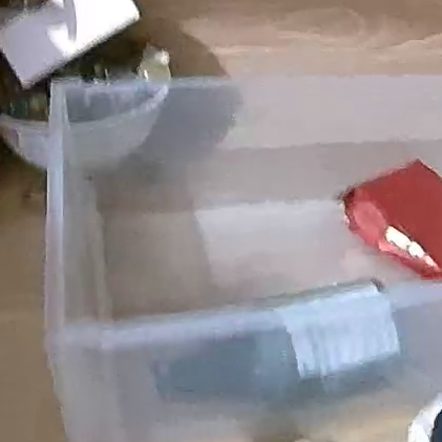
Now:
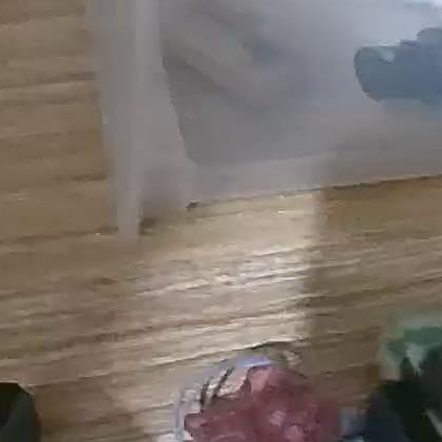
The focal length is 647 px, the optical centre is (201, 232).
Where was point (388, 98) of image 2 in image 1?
[246, 392]
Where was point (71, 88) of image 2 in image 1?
hidden
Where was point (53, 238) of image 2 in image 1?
out of view
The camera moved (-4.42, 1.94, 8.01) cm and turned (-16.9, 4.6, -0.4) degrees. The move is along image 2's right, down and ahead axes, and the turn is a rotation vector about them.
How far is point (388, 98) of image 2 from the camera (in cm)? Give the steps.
Same point in image 1: (246, 392)
Lens distortion: too large to triangulate
Estimated depth ≈ 13.8 cm
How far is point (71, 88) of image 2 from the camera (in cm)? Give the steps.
Same point in image 1: hidden, so can't triangulate
Estimated depth ≈ 18.2 cm
